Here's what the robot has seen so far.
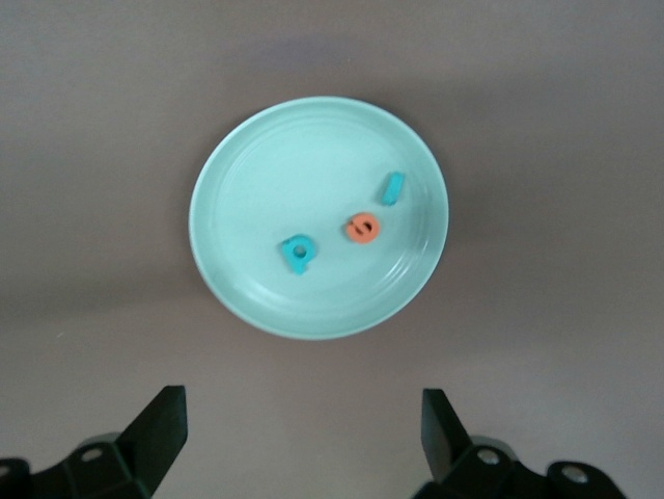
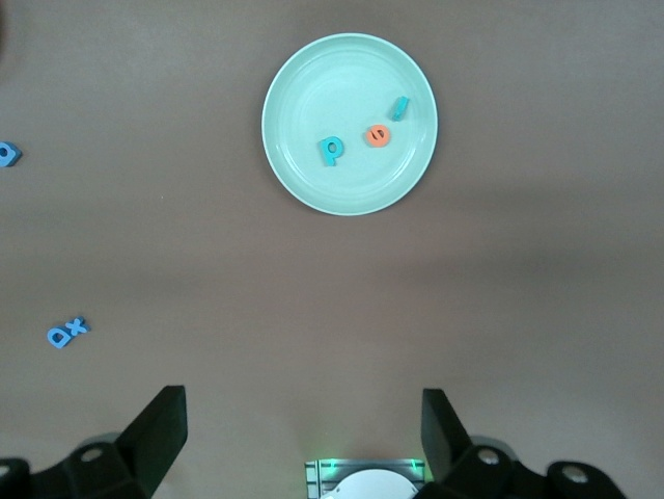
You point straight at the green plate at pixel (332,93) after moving 11 millimetres right and 205 millimetres up.
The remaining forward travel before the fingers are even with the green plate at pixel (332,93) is 321 millimetres.
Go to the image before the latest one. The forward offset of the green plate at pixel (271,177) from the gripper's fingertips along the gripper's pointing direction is 156 millimetres.
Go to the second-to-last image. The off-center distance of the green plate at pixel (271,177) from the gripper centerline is 36 millimetres left.
